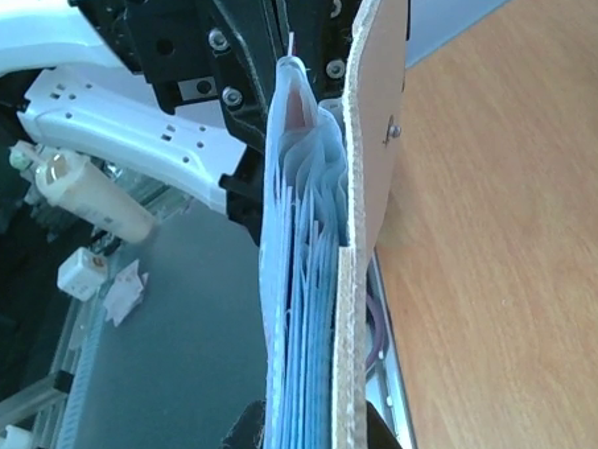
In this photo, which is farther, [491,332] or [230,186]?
[230,186]

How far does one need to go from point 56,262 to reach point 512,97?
361.9 centimetres

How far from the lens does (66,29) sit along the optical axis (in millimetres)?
324

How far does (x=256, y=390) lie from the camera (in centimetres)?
50.6

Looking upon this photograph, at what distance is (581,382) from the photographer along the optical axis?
32.7cm

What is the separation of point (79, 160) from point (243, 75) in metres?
0.659

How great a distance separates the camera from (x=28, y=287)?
3.665 metres

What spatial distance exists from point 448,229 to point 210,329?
0.992 ft

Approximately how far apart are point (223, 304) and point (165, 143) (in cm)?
24.1

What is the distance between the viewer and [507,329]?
380mm

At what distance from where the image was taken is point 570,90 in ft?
1.540

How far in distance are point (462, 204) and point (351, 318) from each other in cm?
43.1

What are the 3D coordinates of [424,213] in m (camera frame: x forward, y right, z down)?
(0.500, 0.121, -0.011)

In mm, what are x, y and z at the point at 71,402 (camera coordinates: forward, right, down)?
(721, -319, 250)

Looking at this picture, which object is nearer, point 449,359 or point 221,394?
point 449,359

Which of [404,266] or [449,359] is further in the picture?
[404,266]

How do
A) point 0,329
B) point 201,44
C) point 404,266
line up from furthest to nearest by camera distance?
1. point 0,329
2. point 404,266
3. point 201,44

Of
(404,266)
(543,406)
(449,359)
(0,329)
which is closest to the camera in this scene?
(543,406)

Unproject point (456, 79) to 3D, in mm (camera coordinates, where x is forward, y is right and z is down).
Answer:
(583, 176, -162)

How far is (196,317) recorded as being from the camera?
641 mm

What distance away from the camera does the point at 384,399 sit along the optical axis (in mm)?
413

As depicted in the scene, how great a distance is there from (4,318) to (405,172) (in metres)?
3.667

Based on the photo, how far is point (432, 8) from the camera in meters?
0.681
